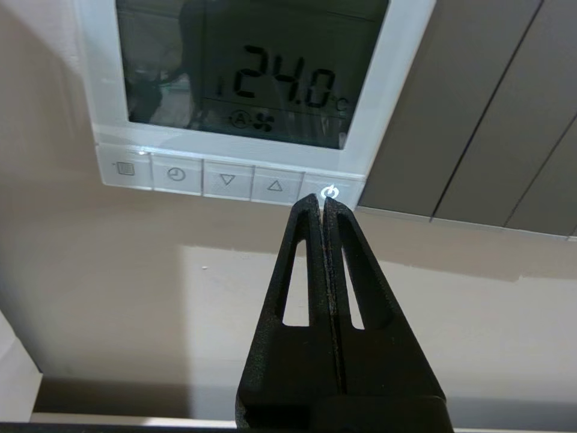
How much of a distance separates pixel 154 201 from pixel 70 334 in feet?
0.39

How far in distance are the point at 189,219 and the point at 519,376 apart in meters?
0.26

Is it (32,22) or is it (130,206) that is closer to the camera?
(32,22)

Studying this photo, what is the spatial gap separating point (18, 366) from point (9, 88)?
160mm

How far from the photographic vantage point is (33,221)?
160 millimetres

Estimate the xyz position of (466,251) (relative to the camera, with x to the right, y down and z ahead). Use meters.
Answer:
(0.082, 0.016, 0.179)

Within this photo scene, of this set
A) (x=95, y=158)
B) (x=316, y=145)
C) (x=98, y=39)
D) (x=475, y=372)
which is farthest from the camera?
(x=475, y=372)

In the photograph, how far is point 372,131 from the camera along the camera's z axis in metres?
0.12

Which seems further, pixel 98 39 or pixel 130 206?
pixel 130 206

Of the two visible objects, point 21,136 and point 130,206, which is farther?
point 130,206

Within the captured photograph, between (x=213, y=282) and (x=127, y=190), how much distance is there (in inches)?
2.48

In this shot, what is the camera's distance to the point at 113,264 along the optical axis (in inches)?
7.06

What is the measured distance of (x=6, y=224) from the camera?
0.16 metres

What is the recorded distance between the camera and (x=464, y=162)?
12.8 centimetres

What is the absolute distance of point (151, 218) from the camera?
0.16 meters

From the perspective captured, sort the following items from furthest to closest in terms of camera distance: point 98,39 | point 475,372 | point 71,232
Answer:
point 475,372 > point 71,232 > point 98,39

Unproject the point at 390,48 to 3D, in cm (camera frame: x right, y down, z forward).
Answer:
(2.7, -4.4, 10.2)

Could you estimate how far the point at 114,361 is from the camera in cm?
24.1

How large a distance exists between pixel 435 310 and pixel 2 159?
0.21 meters

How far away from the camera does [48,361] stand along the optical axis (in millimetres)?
238

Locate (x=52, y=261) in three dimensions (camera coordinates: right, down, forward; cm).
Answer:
(-10.8, 2.1, 17.7)

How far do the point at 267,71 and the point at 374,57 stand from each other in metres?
0.03

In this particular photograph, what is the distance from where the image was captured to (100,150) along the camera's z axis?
11.9cm
